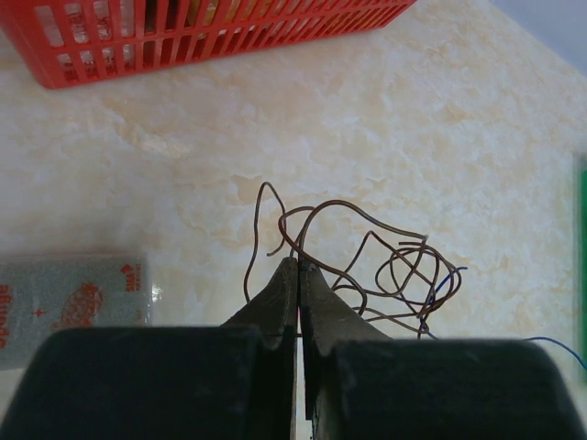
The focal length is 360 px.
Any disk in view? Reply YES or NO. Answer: NO
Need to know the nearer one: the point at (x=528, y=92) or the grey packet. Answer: the grey packet
